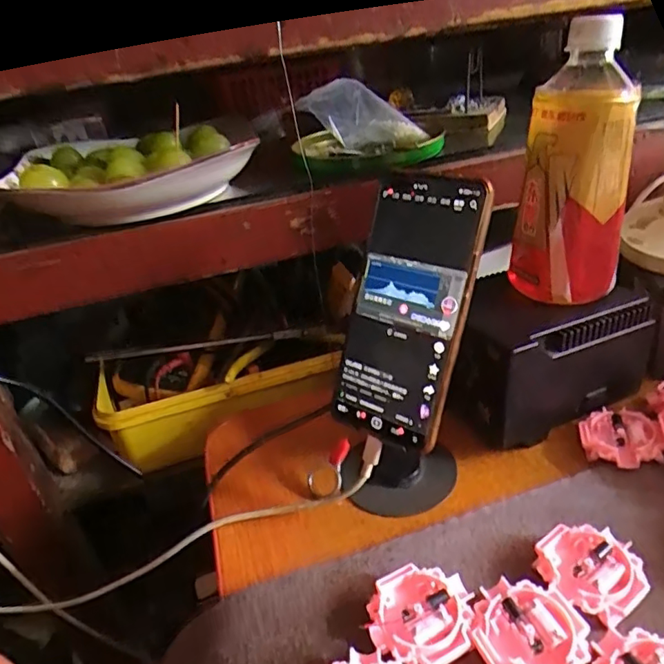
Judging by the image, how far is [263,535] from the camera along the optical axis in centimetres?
35.9

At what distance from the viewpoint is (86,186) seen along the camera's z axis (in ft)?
1.129

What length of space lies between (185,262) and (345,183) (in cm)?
13.9

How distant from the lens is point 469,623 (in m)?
0.275

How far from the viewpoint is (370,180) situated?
43.1 centimetres

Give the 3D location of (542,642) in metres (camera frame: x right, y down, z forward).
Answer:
(0.101, 0.149, 0.261)

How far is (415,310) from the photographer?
33.1 centimetres

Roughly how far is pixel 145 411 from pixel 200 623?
8.19 inches

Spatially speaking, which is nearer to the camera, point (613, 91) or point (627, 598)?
point (627, 598)

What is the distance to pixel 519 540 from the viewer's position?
0.325 meters

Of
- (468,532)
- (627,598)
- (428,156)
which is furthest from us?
(428,156)

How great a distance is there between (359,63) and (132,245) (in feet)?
1.715

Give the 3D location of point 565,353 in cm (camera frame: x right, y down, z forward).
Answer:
(16.1, 1.4, 37.4)

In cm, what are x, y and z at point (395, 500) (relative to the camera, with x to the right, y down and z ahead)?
(4.4, 11.7, 37.8)

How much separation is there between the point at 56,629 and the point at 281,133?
25.04 inches

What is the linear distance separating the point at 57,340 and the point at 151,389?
0.144 meters

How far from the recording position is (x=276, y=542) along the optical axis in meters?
0.353

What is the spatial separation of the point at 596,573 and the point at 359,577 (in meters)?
0.128

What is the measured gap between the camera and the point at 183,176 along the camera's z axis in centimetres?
35.8

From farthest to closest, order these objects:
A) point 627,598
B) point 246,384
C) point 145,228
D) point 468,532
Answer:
point 246,384 > point 145,228 > point 468,532 > point 627,598

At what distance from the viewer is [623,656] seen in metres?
0.250

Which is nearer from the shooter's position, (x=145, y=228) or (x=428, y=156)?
(x=145, y=228)

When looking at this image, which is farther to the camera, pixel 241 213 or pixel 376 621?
pixel 241 213
